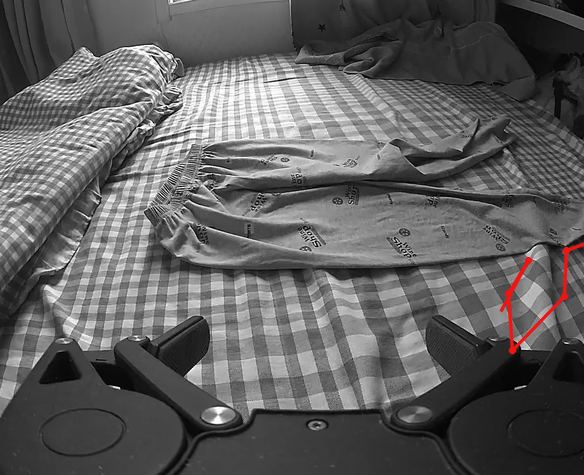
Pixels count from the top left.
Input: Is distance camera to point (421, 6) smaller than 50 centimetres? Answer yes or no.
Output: no
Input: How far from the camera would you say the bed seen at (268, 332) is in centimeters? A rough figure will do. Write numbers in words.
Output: thirty-seven centimetres
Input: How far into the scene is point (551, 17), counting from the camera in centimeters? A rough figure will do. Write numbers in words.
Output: eighty centimetres
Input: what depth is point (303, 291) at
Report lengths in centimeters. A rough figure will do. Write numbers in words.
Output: forty-one centimetres
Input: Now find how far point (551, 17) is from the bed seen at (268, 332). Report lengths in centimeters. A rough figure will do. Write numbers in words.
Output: one hundred forty-eight centimetres
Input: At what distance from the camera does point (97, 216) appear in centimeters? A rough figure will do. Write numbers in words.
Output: fifty-four centimetres
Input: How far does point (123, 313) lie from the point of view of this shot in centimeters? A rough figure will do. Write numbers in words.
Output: thirty-nine centimetres
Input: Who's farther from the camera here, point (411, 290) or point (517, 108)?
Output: point (517, 108)
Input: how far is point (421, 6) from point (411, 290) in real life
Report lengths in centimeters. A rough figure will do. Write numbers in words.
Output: one hundred thirty-nine centimetres
